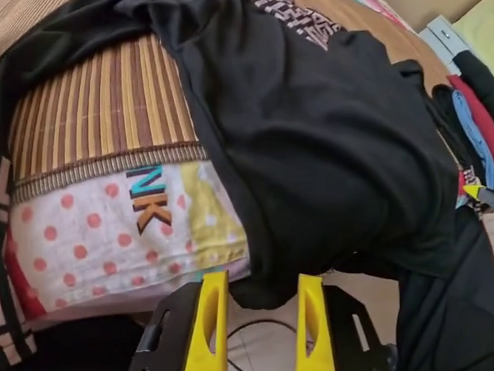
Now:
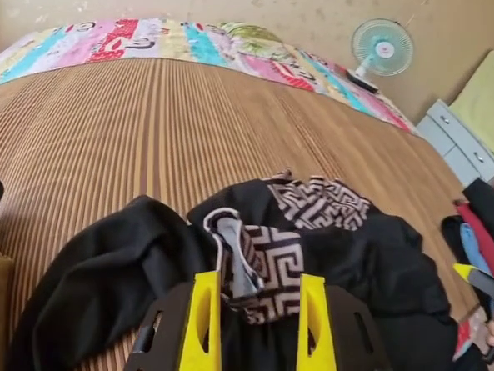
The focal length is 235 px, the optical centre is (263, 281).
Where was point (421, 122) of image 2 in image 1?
[421, 33]
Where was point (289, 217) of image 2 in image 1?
[260, 6]
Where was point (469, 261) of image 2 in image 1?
[464, 132]
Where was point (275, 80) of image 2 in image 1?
out of view
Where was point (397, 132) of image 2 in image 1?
[390, 22]
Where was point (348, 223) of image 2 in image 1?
[327, 33]
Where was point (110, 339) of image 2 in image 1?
[52, 70]
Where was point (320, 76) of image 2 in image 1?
out of view
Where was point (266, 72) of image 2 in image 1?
out of view
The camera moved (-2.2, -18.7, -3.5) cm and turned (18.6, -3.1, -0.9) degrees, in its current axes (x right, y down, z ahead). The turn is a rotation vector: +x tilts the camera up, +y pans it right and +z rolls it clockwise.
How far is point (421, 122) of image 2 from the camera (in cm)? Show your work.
Same point in image 1: (421, 33)
Lens distortion: too large to triangulate
Estimated depth: about 152.0 cm
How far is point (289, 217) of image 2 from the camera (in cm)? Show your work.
Same point in image 1: (260, 6)
Lens distortion: too large to triangulate
Estimated depth: about 30.3 cm
